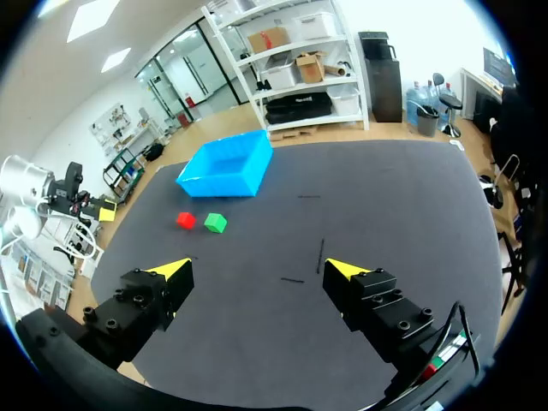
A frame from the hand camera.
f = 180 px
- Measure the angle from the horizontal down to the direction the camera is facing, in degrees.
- Around 47°.
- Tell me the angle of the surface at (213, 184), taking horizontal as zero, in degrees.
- Around 89°.
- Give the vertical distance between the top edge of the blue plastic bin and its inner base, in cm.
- Around 7.1 centimeters.
